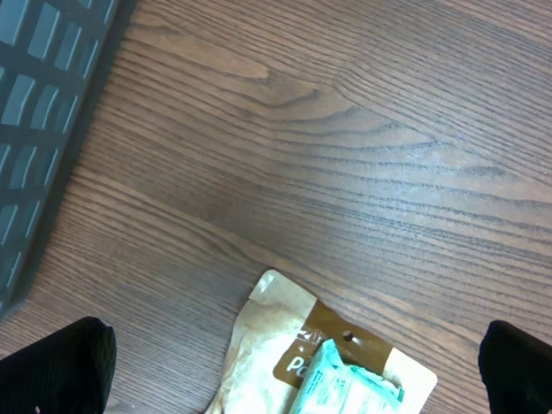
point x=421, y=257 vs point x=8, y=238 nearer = point x=8, y=238
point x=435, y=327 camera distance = 10.8in
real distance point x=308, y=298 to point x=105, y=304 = 6.2in
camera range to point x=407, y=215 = 10.6in
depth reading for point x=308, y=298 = 10.8in
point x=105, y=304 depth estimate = 11.4in
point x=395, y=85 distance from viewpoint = 10.4in
